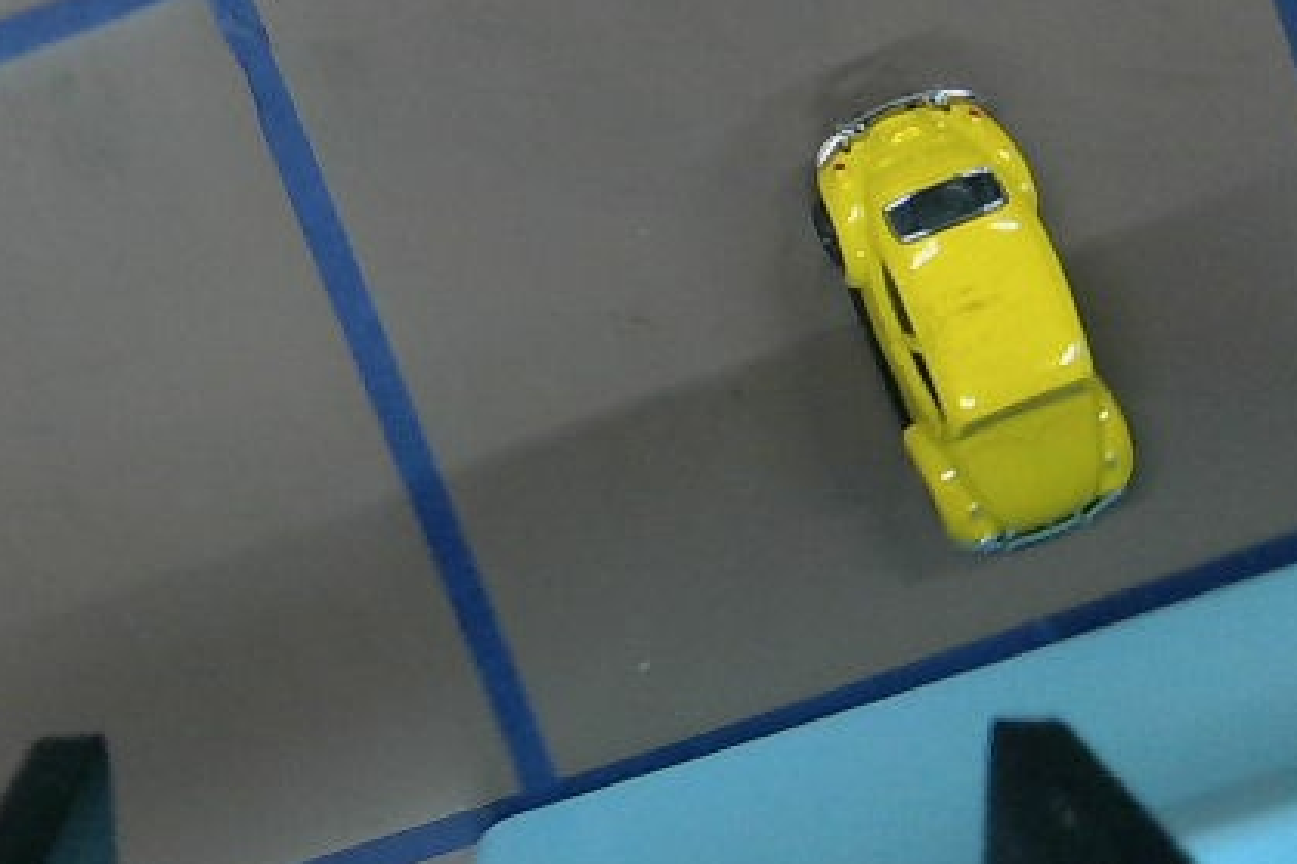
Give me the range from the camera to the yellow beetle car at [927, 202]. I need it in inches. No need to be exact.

Roughly 13 in.

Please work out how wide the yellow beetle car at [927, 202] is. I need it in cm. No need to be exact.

5 cm or so.

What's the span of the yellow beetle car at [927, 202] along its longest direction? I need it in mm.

111 mm.

